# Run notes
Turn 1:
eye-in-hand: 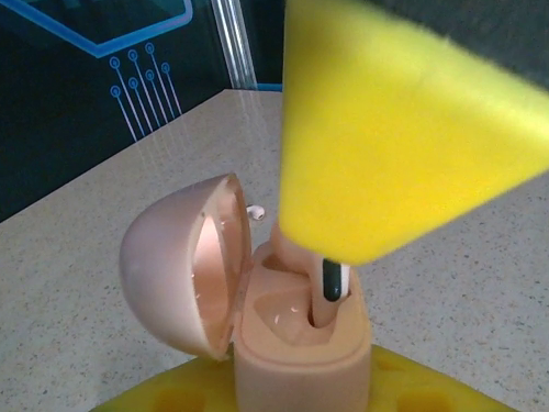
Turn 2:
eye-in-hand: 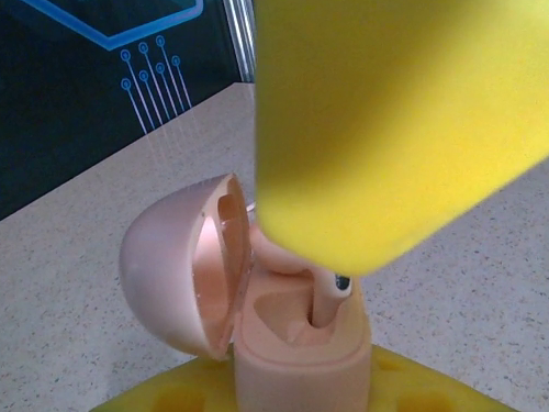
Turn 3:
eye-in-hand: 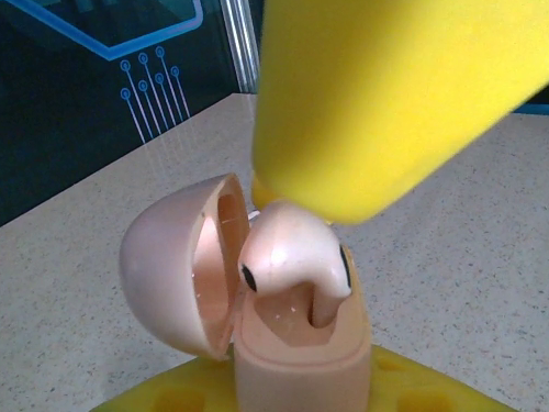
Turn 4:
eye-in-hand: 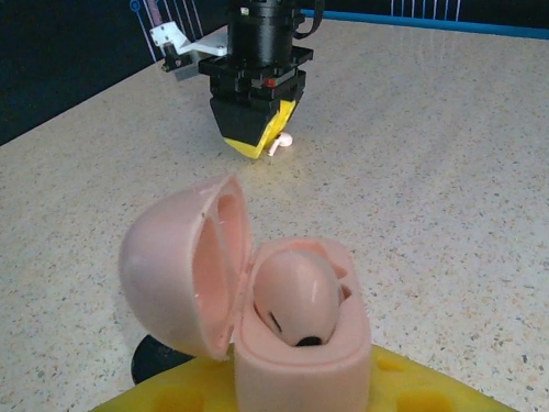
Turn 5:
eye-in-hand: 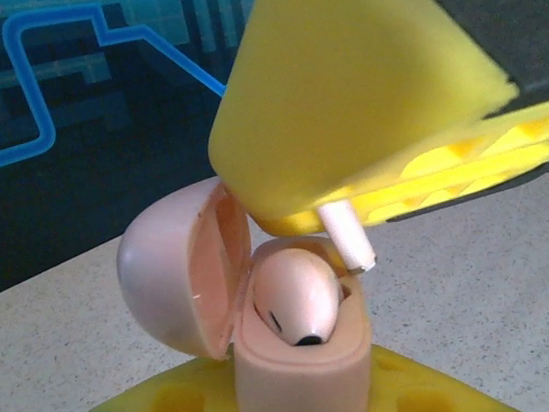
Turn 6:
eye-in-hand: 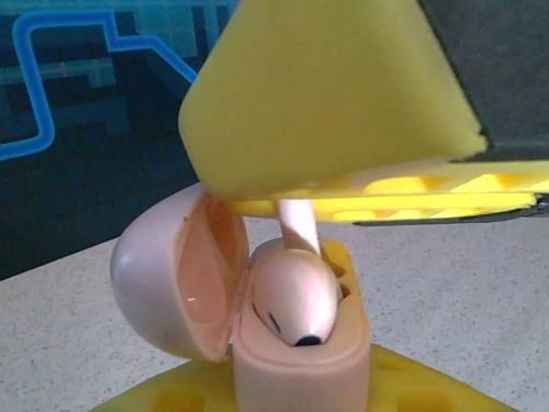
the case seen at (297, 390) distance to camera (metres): 0.05
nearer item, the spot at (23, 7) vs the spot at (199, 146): spot at (199, 146)
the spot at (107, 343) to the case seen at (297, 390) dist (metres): 0.41
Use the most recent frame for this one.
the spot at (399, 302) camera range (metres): 0.44
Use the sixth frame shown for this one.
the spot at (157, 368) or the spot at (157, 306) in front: spot at (157, 306)
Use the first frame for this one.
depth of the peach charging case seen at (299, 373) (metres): 0.06
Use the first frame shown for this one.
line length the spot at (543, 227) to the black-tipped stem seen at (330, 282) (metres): 0.38
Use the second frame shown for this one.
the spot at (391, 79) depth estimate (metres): 0.03
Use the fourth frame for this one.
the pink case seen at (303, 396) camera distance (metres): 0.05
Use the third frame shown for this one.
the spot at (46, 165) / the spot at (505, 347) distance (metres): 0.60
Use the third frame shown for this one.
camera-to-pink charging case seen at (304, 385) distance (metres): 0.05
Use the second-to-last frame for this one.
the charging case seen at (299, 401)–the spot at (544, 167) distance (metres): 0.07
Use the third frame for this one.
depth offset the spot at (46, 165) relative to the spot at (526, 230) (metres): 0.23
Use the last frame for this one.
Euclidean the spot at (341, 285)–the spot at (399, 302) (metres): 0.40
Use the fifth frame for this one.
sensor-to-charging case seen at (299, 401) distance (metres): 0.05
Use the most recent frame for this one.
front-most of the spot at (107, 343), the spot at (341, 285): spot at (341, 285)
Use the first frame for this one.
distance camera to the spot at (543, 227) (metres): 0.37
